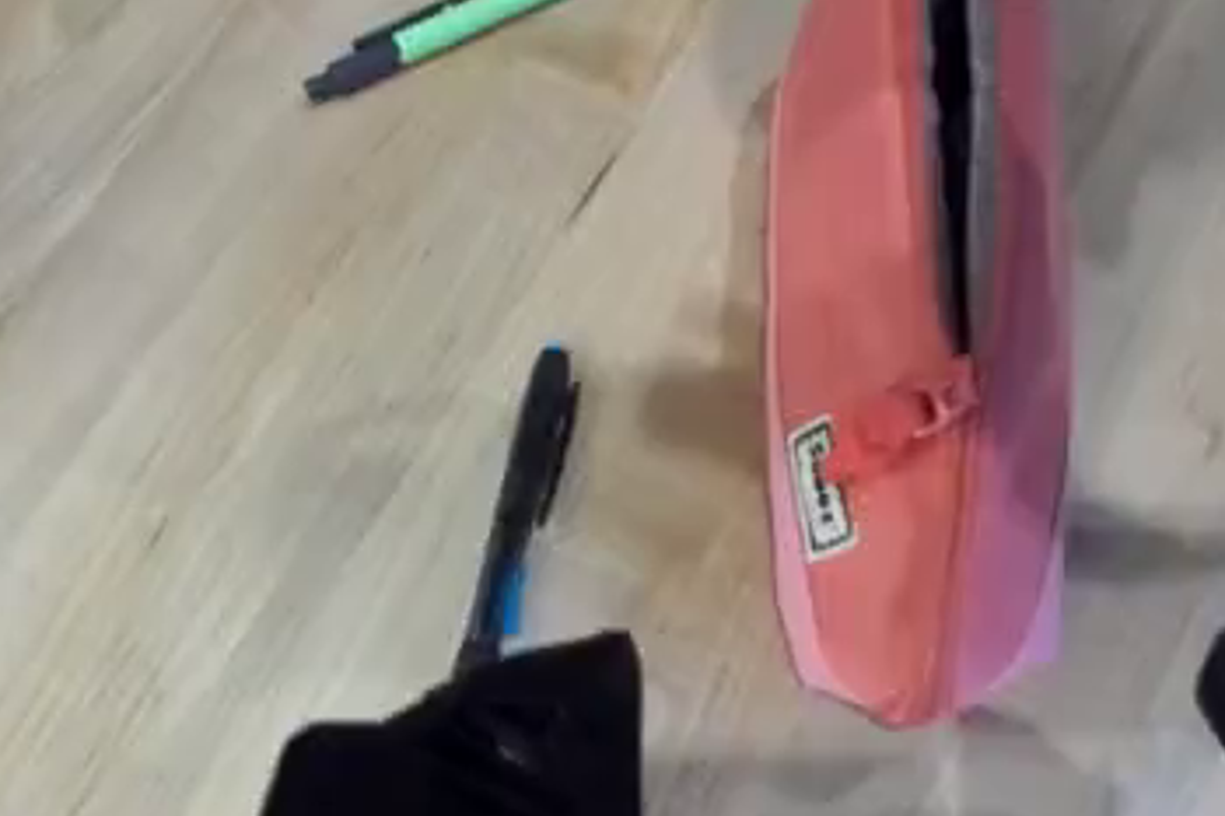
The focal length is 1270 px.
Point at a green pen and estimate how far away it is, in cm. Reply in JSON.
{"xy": [470, 15], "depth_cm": 42.0}
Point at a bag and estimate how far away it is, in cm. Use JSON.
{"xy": [918, 330], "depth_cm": 30.9}
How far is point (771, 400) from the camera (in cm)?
37.3
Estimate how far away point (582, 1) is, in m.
0.430
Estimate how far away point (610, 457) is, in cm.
39.2
